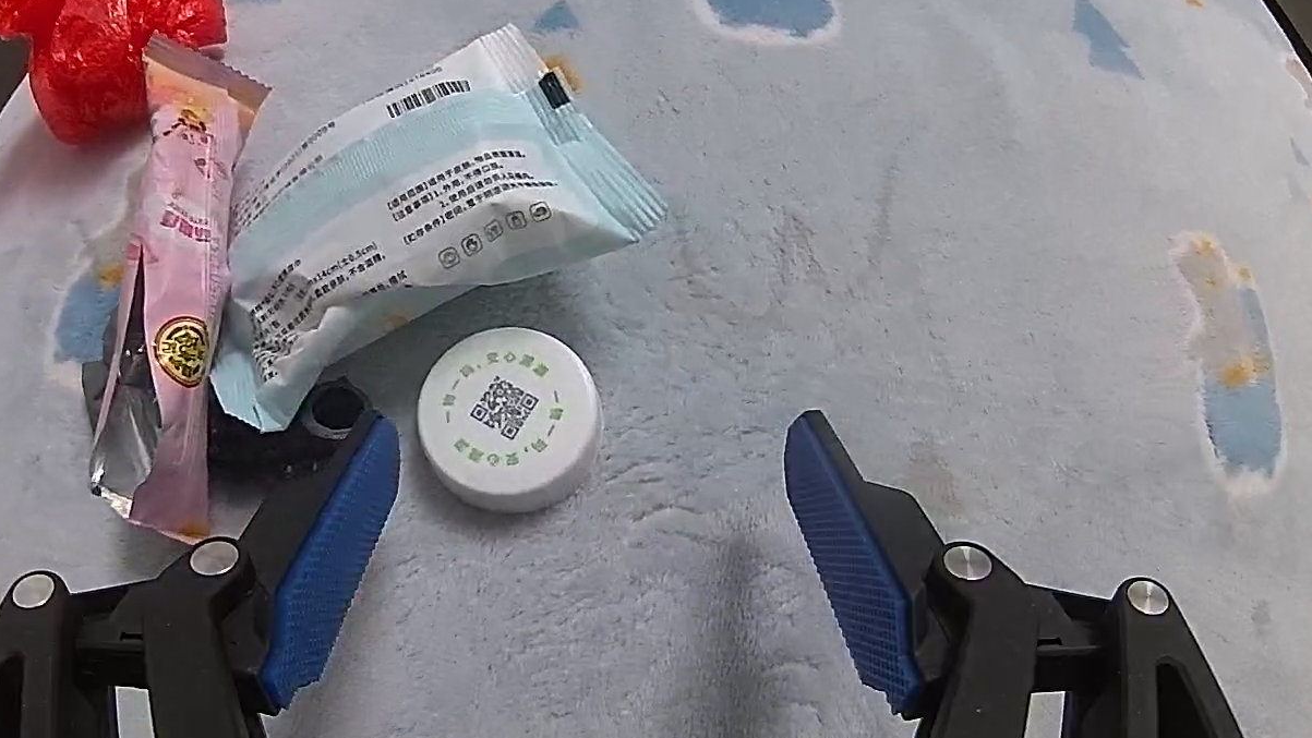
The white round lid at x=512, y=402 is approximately 38 mm in width.
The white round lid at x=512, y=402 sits 136 mm from the camera.
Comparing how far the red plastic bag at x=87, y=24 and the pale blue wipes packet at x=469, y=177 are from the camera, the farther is the red plastic bag.
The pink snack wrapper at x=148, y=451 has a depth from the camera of 109 mm.
